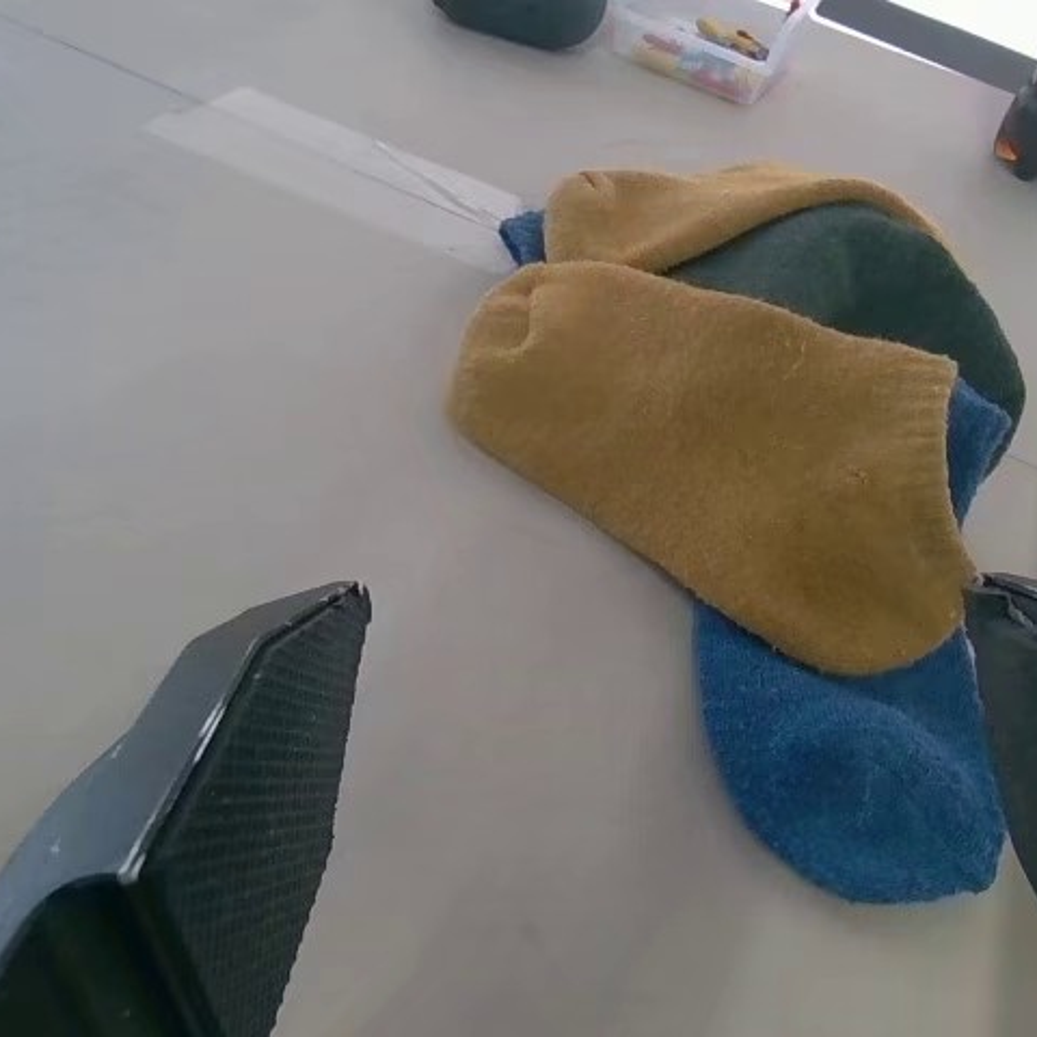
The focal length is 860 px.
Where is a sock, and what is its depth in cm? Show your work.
Pixel: (757, 448)
Edge pixels: (454, 384), (958, 537)
Size in pixels = √((958 - 454)² + (537 - 384)²) = 527 px
True size ≈ 14.6 cm
Distance = focal length · true size / size in pixels = 860 · 14.6 / 527 = 23.8 cm
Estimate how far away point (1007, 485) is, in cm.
29.5
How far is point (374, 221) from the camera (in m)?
0.32
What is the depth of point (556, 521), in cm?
23.9
